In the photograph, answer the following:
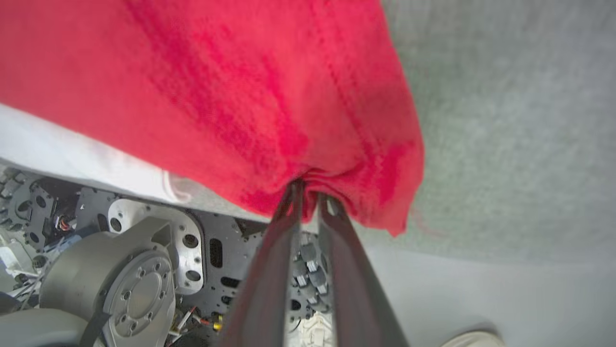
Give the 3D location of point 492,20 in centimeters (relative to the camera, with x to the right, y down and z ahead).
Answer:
(5.1, -4.1, 6.2)

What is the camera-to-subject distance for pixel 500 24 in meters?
0.062

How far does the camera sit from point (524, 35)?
62mm

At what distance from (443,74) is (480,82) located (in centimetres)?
1.2

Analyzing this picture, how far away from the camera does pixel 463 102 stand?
0.076m

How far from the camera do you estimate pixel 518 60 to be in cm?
6.6

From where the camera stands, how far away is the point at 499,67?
2.68 inches

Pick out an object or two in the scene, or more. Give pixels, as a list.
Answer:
- plain pale floor (481,289)

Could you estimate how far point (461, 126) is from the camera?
0.264ft

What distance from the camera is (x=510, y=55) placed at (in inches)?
2.59

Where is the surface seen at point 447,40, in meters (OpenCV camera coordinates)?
(0.041, -0.038, 0.067)

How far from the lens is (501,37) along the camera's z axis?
6.4cm
